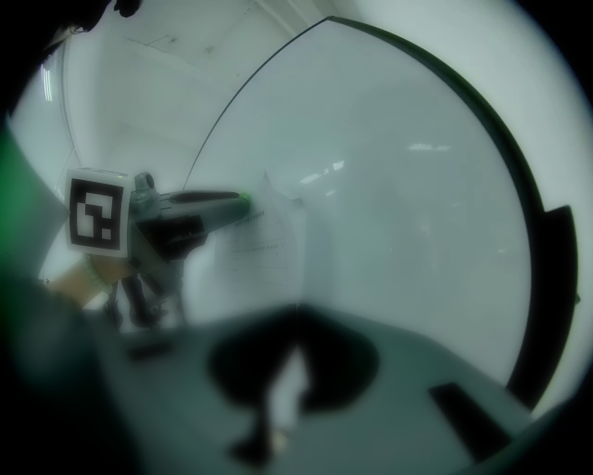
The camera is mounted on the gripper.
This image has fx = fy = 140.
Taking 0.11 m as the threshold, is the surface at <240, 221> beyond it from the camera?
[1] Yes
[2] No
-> 1
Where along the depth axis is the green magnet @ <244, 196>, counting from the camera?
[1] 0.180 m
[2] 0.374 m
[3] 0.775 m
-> 1
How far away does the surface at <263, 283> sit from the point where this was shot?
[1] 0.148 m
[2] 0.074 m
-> 1
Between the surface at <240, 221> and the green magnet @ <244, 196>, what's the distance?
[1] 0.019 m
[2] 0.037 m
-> 2
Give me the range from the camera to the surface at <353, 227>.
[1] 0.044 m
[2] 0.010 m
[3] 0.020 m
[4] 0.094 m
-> 4
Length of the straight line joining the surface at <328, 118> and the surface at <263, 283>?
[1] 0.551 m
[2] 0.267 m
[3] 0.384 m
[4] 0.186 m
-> 4
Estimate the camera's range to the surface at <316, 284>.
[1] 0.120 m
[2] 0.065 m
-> 1
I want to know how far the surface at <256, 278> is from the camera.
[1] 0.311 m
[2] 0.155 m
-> 2
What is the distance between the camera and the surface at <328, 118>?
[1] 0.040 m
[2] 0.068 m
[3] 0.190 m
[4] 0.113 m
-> 4
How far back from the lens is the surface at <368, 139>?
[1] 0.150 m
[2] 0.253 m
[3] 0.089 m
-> 3
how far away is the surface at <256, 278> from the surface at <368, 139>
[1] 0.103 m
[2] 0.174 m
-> 2
